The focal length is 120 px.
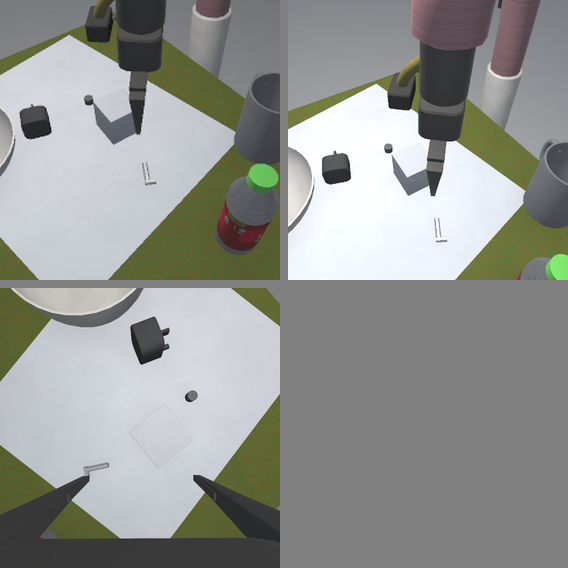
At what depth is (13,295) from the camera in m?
0.207

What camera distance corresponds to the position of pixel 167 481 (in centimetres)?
20.4

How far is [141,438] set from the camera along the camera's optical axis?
0.487ft

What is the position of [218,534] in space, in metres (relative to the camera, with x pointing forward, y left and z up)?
(0.206, -0.130, -0.176)

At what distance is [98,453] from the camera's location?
0.203 m

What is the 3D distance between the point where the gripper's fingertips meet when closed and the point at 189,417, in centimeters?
13.4

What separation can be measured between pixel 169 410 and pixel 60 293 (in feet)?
0.850

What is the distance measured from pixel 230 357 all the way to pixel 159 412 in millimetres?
173

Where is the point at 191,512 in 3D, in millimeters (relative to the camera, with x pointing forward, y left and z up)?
(206, -86, -139)

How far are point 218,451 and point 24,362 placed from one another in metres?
0.352

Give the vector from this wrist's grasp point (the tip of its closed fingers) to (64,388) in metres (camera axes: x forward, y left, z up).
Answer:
(0.081, 0.126, 0.114)

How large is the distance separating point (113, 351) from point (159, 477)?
0.727 ft

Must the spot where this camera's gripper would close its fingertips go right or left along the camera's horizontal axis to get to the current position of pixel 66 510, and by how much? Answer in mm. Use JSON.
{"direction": "left", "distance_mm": 122}

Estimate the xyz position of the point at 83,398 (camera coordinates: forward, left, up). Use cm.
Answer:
(20.4, 9.2, 4.8)

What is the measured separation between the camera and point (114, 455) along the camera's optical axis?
0.204m

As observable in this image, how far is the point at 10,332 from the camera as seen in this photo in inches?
8.10

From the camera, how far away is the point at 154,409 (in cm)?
20.5

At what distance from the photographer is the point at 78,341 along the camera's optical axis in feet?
0.674

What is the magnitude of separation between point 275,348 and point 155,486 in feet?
1.008

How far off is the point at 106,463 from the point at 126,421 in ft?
0.242

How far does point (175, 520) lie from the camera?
8.01 inches
